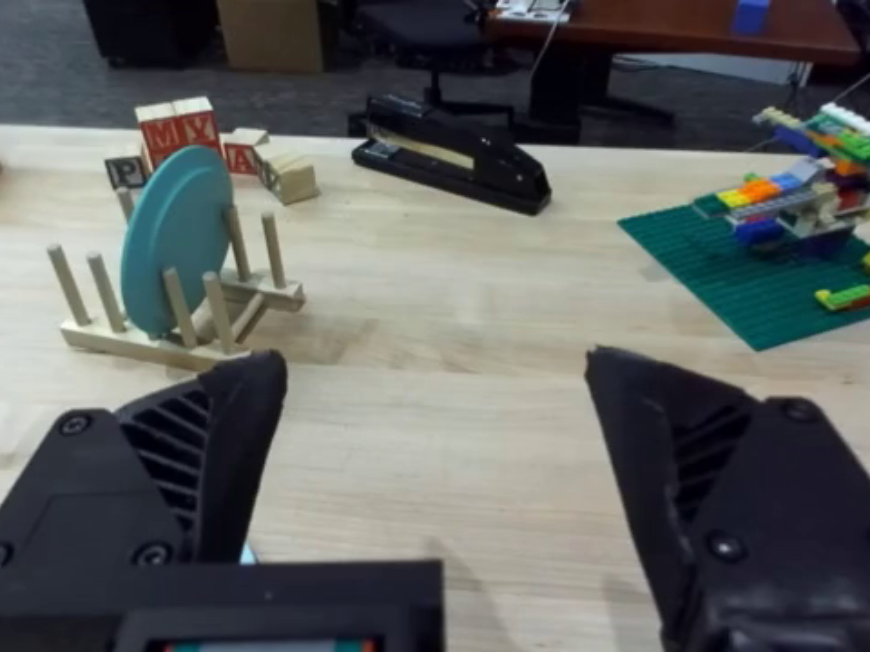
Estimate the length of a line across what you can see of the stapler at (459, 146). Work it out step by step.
Actual span ~ 5.8 cm
Edges: (447, 189), (467, 121)
Span in pixels = sqrt((467 - 447)**2 + (189 - 121)**2) = 71 px
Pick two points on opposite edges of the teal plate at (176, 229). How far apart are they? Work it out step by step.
Actual span ~ 10.9 cm
Edges: (153, 335), (200, 147)
Span in pixels = sqrt((200 - 153)**2 + (335 - 147)**2) = 194 px
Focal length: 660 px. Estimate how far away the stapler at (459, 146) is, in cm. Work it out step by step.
Depth = focal length * actual span / span in pixels = 660 * 5.8 / 71 = 53.9 cm
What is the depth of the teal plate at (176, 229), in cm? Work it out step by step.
Depth = focal length * actual span / span in pixels = 660 * 10.9 / 194 = 37.1 cm
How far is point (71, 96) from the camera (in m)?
2.816
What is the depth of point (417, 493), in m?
0.334
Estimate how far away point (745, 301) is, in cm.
44.9
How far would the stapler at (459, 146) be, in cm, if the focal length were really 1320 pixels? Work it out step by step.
Depth = focal length * actual span / span in pixels = 1320 * 5.8 / 71 = 107.8 cm
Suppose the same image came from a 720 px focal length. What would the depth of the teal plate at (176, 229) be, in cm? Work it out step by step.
Depth = focal length * actual span / span in pixels = 720 * 10.9 / 194 = 40.5 cm
